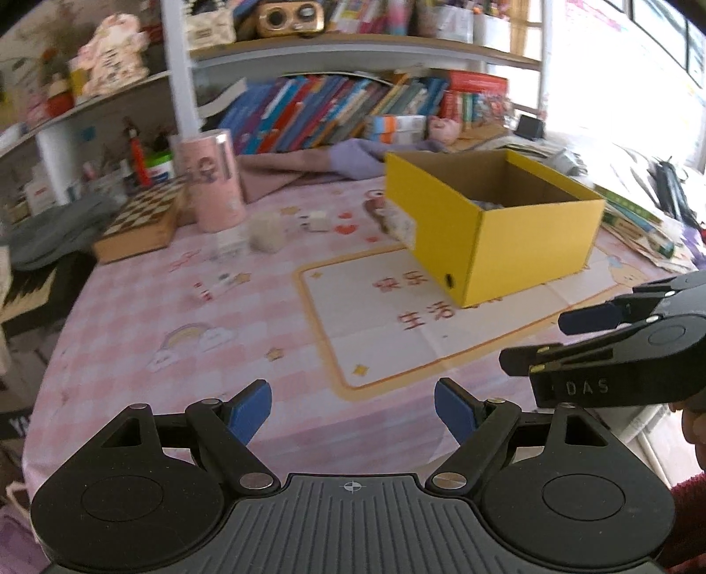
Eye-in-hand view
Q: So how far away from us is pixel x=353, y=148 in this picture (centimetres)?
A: Roughly 65.0 centimetres
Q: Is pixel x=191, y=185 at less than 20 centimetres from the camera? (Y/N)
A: N
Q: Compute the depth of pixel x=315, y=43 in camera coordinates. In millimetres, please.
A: Roughly 536 millimetres
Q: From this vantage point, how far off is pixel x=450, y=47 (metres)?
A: Roughly 0.582 metres
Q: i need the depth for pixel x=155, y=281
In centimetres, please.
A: Roughly 40.8 centimetres
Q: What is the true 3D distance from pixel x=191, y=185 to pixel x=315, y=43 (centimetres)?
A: Roughly 41.6 centimetres
